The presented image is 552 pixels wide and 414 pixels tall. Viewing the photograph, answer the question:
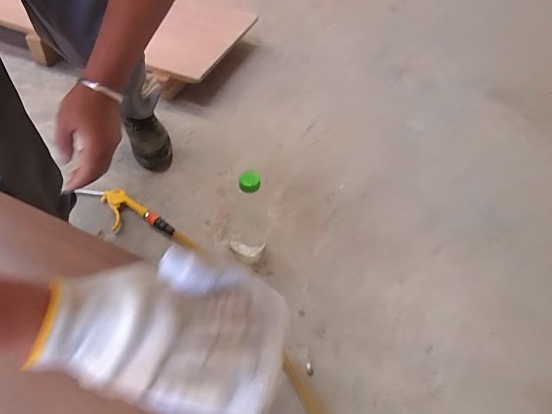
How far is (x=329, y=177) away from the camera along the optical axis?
98.2 centimetres

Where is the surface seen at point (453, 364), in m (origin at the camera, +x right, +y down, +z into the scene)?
(0.331, 0.297, 0.707)

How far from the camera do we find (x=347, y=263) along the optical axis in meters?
0.813

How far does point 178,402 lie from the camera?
1.006 ft

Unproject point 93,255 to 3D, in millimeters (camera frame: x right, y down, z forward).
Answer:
(-208, 55, 381)

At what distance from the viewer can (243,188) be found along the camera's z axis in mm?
652

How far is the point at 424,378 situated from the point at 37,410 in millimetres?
632

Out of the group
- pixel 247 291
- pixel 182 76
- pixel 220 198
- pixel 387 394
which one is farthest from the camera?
pixel 182 76

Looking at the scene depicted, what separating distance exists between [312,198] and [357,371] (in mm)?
415

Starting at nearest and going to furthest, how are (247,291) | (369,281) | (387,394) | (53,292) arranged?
1. (53,292)
2. (247,291)
3. (387,394)
4. (369,281)

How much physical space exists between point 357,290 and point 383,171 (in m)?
0.405

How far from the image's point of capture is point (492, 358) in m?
0.726

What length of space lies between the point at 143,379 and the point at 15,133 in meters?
0.422

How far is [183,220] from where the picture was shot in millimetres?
808

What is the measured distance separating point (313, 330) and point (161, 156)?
55.7 cm

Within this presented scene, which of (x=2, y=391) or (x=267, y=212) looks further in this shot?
(x=267, y=212)

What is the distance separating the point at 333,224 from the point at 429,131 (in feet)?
1.801

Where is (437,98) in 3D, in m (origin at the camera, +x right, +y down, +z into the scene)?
(0.567, -0.388, 1.304)

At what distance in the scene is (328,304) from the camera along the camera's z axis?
0.742 metres

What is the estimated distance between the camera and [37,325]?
9.95 inches

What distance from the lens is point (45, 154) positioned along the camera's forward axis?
543 millimetres

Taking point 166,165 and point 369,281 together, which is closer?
point 369,281

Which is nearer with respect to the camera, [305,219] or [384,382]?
[384,382]
